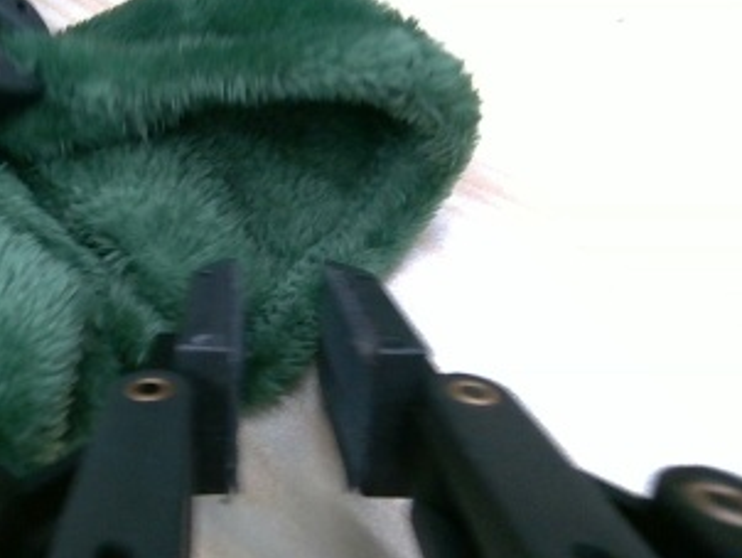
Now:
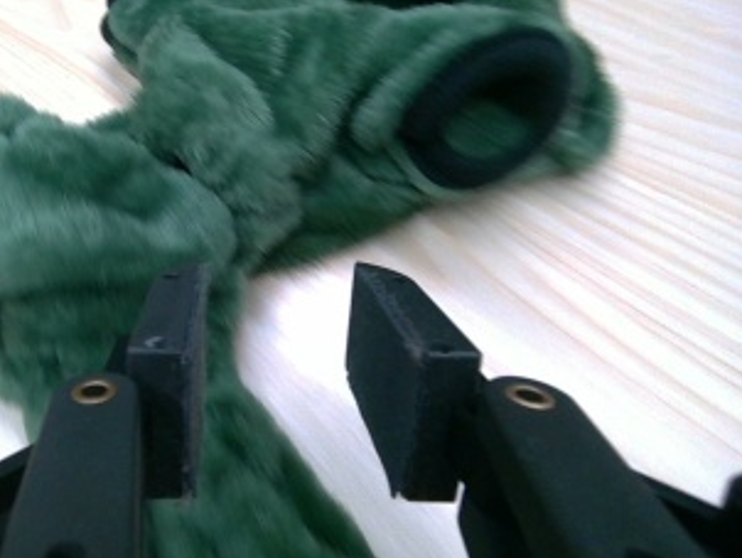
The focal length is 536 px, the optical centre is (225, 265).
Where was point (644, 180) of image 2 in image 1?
[599, 245]
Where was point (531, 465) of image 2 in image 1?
on the gripper
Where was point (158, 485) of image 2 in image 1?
on the gripper
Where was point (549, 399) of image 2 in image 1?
on the gripper
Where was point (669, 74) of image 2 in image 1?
[633, 48]
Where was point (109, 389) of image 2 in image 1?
on the gripper
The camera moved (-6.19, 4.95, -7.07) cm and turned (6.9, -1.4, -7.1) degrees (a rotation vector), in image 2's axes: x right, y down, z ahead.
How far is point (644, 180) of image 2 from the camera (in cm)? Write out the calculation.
Match in image 1: (599, 245)
Lens distortion: small
Corrected for the turn = (599, 245) rotated by (-6.9, 1.4, 7.1) degrees = (617, 358)
Parallax in y = 358 - 180 = 178 px
Pixels from centre = 358 - 265 = 93 px
Depth = (focal length * move down - pixels from centre * move ahead) / parallax = (536 * 4.95 - 93 * (-7.07)) / 178 = (2653.2 - (-657.51)) / 178 = 3310.71 / 178 = 18.6 cm
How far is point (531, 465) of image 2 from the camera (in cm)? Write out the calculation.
Match in image 1: it moves with the camera, so can't triangulate
Depth by eye ≈ 5.6 cm
